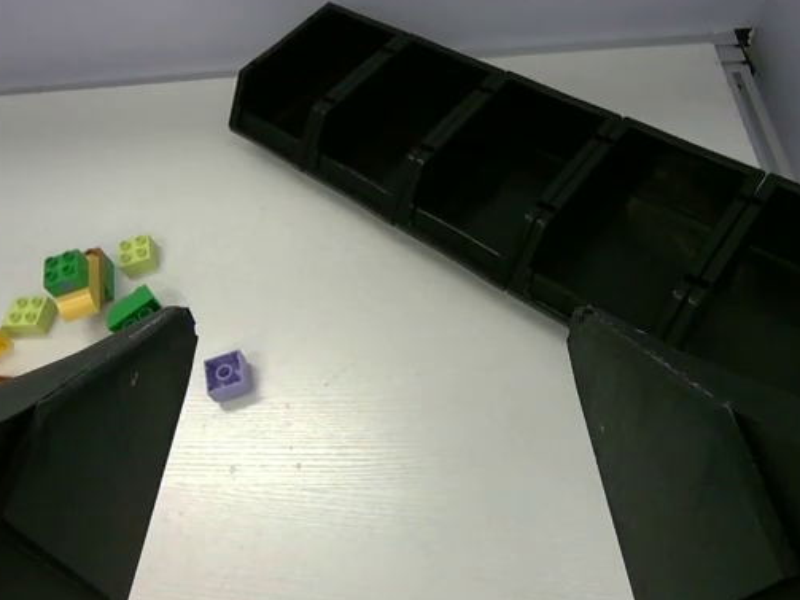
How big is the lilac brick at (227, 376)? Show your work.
Actual size ≈ 3.6 cm
Edge pixels: (207, 383), (250, 370)
Size in pixels = sqrt((250 - 207)^2 + (383 - 370)^2) = 45 px
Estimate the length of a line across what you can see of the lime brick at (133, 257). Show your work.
Actual size ≈ 3.7 cm
Edge pixels: (120, 262), (156, 250)
Size in pixels = sqrt((156 - 120)^2 + (262 - 250)^2) = 38 px
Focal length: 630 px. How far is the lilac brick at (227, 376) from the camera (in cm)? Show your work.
Depth = focal length * actual size / size in pixels = 630 * 3.6 / 45 = 50.4 cm
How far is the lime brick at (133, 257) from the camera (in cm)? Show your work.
Depth = focal length * actual size / size in pixels = 630 * 3.7 / 38 = 61.3 cm
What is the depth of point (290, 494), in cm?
46.2
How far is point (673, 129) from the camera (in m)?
0.648
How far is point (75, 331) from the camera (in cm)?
58.2
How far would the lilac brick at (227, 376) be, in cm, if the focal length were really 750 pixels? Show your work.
Depth = focal length * actual size / size in pixels = 750 * 3.6 / 45 = 60.0 cm
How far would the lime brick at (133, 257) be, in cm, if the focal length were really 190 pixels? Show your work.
Depth = focal length * actual size / size in pixels = 190 * 3.7 / 38 = 18.5 cm
